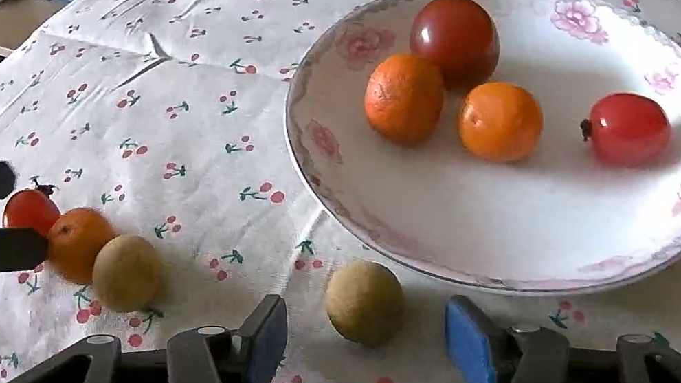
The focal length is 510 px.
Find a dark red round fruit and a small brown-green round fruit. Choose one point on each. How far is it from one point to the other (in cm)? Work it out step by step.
Dark red round fruit: at (29, 208), depth ~ 18.1 cm
Small brown-green round fruit: at (365, 300), depth ~ 15.5 cm
Offset in the image plane ~ 14.4 cm
Depth offset = 18.1 - 15.5 = 2.6 cm
Distance = sqrt(offset in the image plane**2 + depth offset**2) = sqrt(14.4**2 + 2.6**2) = 14.6 cm
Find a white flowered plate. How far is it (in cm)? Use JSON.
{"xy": [552, 223], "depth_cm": 18.3}
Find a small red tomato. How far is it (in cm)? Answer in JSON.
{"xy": [624, 126], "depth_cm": 18.1}
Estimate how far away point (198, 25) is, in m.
0.31
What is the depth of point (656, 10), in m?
0.28
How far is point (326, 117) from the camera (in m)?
0.21
